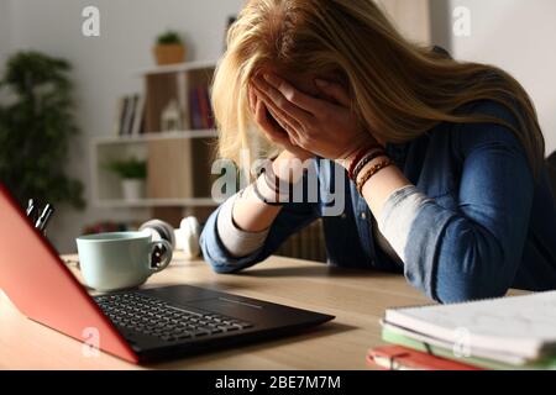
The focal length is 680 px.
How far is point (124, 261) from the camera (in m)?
0.917
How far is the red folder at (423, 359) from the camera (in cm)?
51.1
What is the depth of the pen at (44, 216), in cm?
101.6
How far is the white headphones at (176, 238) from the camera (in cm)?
127.4
